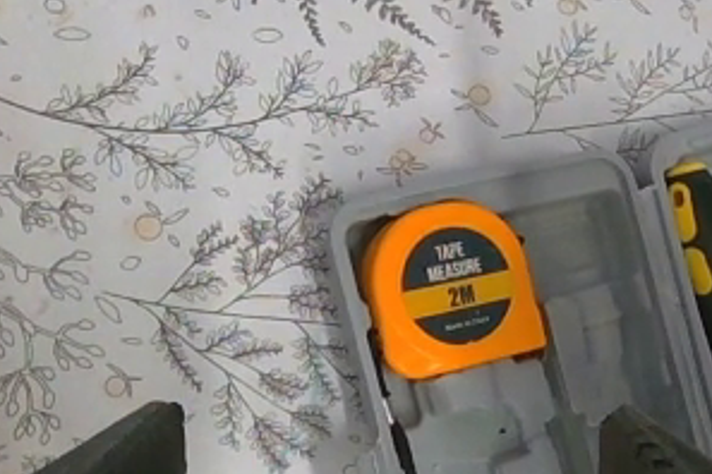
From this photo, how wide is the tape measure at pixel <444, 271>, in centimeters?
I'd put it at 5.7 centimeters.
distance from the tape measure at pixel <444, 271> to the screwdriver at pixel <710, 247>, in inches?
They're about 4.3 inches apart.
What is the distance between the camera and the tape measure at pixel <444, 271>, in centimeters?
31.9 centimeters.
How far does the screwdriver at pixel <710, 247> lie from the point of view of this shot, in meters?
Roughly 0.353 meters from the viewpoint.
